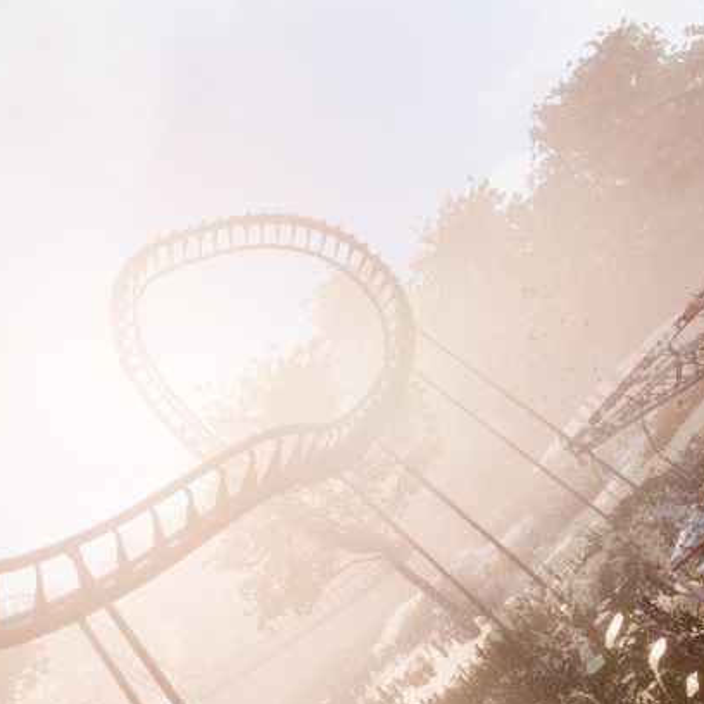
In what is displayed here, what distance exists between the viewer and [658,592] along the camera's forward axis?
1712 centimetres

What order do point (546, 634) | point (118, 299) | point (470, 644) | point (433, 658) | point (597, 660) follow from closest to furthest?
point (597, 660), point (546, 634), point (118, 299), point (470, 644), point (433, 658)

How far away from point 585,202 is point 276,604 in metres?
75.6

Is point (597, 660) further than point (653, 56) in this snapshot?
No

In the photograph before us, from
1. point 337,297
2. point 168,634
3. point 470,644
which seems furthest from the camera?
point 337,297

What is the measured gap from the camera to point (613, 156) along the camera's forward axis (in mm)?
69187

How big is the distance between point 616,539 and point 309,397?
18690 millimetres

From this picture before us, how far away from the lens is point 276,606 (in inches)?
1197

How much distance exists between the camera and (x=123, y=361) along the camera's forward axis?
76.3ft

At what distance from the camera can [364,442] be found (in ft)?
63.6

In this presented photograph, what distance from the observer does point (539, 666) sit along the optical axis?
57.4 feet

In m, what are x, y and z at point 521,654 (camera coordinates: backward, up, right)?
(-17.86, -9.71, 5.29)

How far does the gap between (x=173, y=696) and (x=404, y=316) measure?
20.3 m

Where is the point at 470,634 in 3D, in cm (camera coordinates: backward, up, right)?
(-2881, -1474, 595)

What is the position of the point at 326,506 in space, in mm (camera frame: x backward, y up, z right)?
(-27408, -7865, -1393)

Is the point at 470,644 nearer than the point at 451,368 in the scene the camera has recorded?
Yes

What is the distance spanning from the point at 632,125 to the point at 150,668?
70926mm

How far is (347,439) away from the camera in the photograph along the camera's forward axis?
59.5ft

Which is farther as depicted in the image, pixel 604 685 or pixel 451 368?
pixel 451 368

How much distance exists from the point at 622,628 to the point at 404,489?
19264 mm

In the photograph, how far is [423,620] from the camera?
127 ft

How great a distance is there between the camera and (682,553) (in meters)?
13.7

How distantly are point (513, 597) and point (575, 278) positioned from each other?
51909 millimetres
